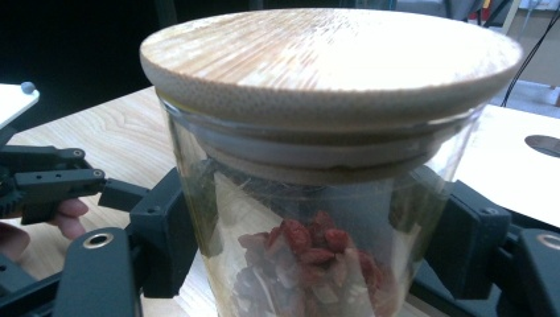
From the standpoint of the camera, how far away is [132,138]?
1.193 ft

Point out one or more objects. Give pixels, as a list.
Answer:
- bamboo lid (330,60)

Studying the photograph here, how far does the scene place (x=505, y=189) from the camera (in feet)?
0.808

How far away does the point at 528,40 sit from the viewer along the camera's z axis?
1166mm

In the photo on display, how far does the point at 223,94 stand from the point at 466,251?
6.8 centimetres

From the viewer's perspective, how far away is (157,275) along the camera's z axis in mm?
71

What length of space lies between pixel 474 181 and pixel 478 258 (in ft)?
0.745

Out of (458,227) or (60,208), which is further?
(60,208)

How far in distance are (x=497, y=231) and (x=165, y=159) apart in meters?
0.313

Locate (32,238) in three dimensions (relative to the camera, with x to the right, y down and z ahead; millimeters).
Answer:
(-206, 67, 237)

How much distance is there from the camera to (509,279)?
64 mm

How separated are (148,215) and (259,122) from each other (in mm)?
40

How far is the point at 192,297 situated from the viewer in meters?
0.192

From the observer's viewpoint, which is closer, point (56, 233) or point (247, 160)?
point (247, 160)

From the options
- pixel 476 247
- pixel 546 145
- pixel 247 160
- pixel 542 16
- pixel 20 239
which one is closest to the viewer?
pixel 247 160

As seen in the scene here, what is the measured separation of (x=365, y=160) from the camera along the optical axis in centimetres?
4.5

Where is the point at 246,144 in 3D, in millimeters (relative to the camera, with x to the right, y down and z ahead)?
(-5, -2, 45)

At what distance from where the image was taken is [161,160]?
0.320 metres
